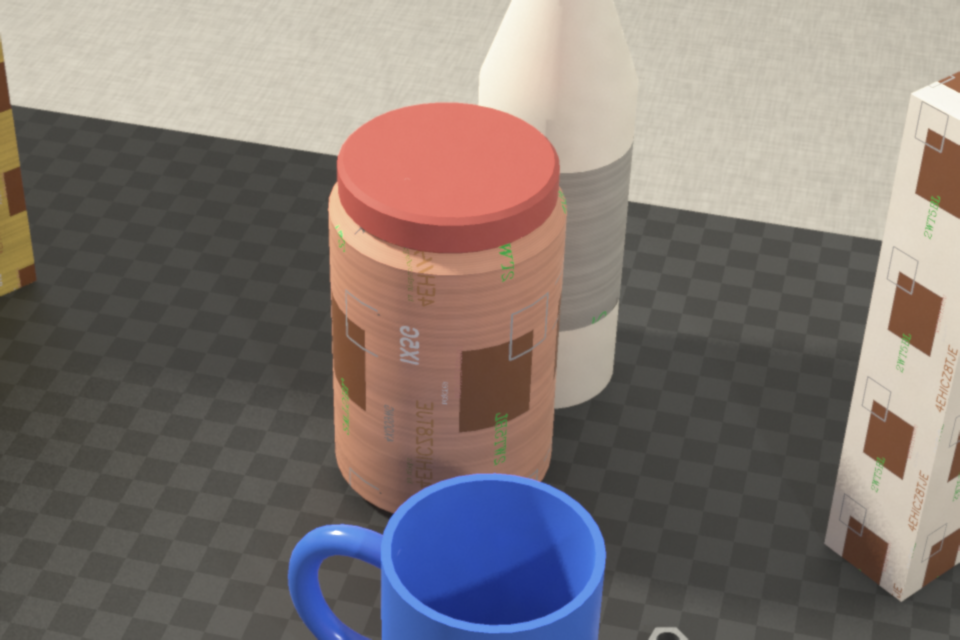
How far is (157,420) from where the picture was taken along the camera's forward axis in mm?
755

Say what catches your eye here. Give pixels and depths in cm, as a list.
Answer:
- mug (468, 565): 62.7 cm

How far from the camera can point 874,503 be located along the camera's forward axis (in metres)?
0.68

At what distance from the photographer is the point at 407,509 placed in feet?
1.95

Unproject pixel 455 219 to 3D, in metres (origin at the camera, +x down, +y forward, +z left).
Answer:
(-0.034, 0.626, 0.008)

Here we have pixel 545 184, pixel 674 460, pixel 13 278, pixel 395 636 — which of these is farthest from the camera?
pixel 13 278

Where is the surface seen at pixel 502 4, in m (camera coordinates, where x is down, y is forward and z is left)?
(-0.490, 2.911, -0.035)

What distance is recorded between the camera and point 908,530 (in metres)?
0.67

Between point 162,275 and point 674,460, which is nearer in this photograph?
point 674,460

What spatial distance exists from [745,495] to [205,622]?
21.4cm

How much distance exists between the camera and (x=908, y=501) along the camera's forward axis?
66.1 centimetres

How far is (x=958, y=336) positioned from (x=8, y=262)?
1.353 feet

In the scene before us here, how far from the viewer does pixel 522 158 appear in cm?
65.6

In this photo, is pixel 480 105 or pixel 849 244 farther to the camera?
pixel 849 244

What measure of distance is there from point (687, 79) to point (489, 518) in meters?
2.19

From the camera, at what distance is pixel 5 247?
2.642 ft

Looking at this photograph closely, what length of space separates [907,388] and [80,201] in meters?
0.42

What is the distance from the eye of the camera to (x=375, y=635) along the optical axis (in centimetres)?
66.6
